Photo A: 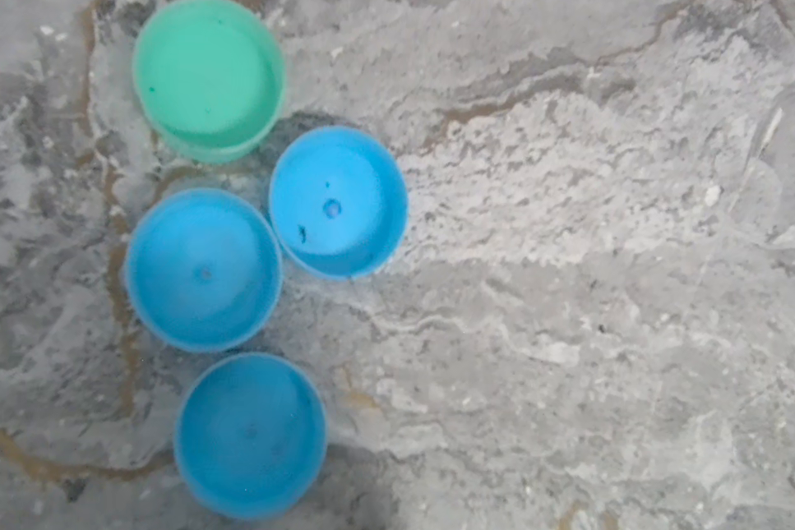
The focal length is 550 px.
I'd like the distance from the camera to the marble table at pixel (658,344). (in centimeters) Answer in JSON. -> {"estimate_cm": 12.5}
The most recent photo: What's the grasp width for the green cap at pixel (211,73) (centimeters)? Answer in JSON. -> {"estimate_cm": 2.6}
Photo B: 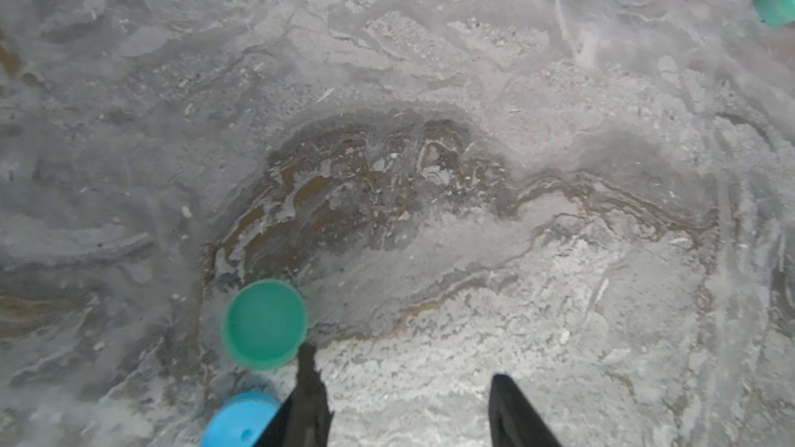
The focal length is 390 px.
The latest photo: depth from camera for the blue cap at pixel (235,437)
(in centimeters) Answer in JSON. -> {"estimate_cm": 12.2}
